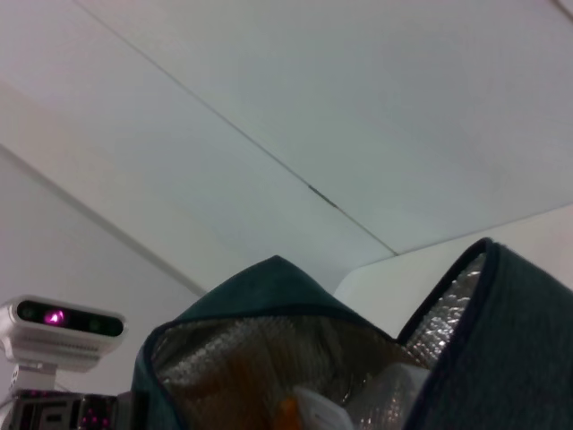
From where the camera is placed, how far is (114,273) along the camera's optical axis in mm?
1283

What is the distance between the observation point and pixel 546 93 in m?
0.39

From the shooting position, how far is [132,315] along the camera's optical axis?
1.29 meters

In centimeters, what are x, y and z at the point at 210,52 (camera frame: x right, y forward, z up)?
(-7.9, 52.5, 15.8)

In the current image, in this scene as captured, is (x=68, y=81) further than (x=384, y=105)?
Yes

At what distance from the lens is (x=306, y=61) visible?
470mm

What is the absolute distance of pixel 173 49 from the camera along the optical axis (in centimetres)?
55.3

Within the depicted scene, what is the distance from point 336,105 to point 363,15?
107 mm

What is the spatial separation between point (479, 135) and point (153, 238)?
2.675 feet

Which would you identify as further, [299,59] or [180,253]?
[180,253]

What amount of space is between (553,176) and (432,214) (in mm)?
142

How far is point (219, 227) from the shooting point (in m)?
0.89

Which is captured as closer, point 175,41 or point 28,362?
point 28,362

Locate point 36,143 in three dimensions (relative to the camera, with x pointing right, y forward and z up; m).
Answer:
(-0.470, 1.005, 0.134)

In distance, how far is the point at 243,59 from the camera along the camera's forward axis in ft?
1.67

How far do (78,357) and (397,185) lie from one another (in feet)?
1.11

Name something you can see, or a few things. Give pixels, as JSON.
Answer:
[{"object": "bag", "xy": [528, 340]}]

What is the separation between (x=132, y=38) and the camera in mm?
576
